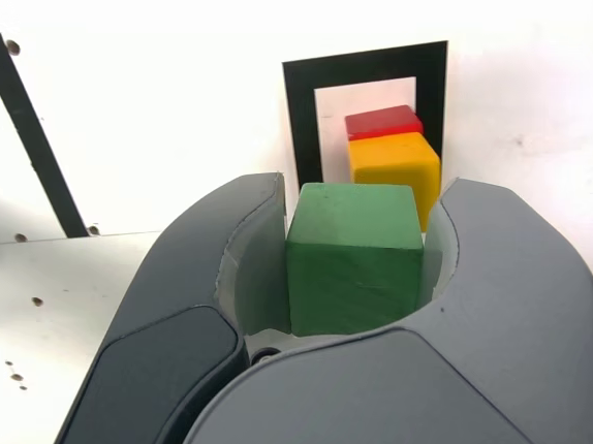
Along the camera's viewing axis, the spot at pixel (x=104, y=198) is 0.295 m out.
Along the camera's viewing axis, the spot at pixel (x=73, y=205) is 0.299 m out.
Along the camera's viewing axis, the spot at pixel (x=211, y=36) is 0.237 m out.
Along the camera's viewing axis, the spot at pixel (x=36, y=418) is 0.436 m out.
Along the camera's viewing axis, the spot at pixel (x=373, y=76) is 0.246 m out.
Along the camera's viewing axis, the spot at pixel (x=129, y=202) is 0.296 m out.
